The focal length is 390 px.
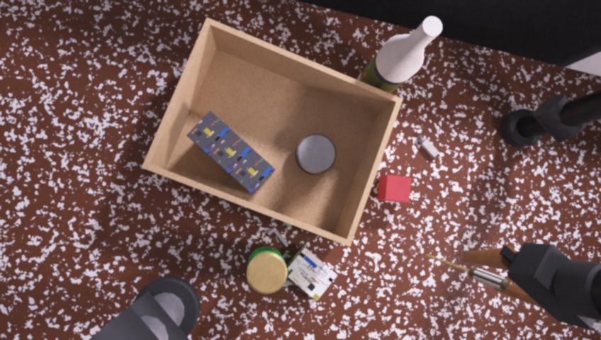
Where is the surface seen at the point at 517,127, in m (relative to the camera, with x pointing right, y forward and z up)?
(0.482, 0.855, 0.094)

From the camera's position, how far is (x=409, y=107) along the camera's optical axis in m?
0.871

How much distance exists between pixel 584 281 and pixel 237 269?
59.6 cm

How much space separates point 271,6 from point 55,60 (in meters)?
0.465

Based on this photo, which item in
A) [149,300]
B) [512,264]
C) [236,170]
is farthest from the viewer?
[236,170]

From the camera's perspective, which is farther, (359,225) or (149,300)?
(359,225)

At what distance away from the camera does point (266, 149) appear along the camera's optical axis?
2.701 feet

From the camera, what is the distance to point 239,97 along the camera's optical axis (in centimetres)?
82.6

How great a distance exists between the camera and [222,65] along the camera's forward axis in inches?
32.56

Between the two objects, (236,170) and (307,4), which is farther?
(307,4)

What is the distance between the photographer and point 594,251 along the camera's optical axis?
35.20 inches

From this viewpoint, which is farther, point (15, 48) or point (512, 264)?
point (15, 48)

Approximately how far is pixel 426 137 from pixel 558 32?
1.789 feet

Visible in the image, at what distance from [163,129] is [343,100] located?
0.384 m

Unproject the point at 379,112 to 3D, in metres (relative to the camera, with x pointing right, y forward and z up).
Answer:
(0.171, 0.833, 0.125)

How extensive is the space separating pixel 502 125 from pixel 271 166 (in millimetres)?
549

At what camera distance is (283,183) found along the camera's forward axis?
822 millimetres

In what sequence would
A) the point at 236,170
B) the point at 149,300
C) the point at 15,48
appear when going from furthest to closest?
the point at 15,48
the point at 236,170
the point at 149,300

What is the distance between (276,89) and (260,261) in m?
0.368

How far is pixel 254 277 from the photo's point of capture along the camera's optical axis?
695 millimetres

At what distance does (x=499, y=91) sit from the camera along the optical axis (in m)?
0.899

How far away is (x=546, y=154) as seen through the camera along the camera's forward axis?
2.952ft

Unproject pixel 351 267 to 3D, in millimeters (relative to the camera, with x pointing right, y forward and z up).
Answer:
(109, 827, -209)
